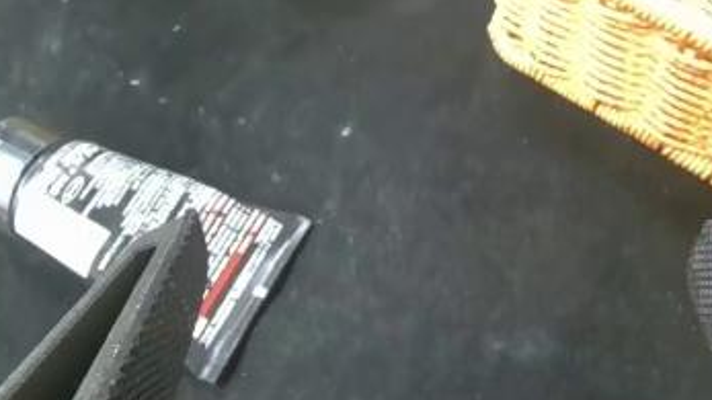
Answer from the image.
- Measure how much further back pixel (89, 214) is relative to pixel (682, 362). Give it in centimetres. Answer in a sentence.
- The gap is 4.6 cm.
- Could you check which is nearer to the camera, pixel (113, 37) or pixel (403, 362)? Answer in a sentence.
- Pixel (403, 362) is closer to the camera.
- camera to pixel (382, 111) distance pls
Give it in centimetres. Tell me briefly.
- 30.7 cm, roughly.
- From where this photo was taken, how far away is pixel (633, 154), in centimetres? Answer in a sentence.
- I'd estimate 26.9 cm.
